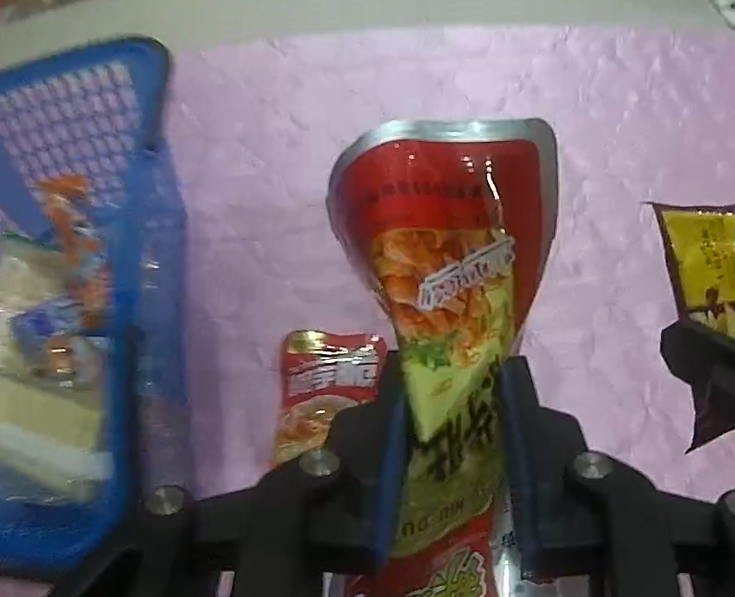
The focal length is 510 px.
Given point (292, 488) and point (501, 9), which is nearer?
point (292, 488)

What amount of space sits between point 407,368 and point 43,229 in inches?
13.87

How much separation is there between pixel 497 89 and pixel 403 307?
1.156 ft

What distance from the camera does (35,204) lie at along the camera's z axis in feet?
1.017

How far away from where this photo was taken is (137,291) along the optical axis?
0.581 feet

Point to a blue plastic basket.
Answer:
(31,516)

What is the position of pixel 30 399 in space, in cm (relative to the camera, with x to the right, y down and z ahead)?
(-15.6, 5.0, 19.2)

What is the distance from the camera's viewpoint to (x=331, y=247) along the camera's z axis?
0.320 m

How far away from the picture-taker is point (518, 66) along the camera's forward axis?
398mm

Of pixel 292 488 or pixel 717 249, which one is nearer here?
pixel 292 488

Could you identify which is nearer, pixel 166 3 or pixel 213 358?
pixel 213 358

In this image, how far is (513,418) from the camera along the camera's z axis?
0.083 m

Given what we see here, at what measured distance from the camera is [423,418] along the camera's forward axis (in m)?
0.092

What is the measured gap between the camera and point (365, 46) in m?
0.407

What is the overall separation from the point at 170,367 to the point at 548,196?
0.718ft

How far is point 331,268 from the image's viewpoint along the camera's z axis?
0.313 m

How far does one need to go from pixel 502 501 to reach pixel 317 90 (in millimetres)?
361

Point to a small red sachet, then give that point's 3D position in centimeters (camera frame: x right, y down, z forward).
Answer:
(325,391), at (-2.3, 5.0, 27.0)

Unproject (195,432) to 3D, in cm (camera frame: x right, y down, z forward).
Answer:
(-9.8, 7.6, 26.9)
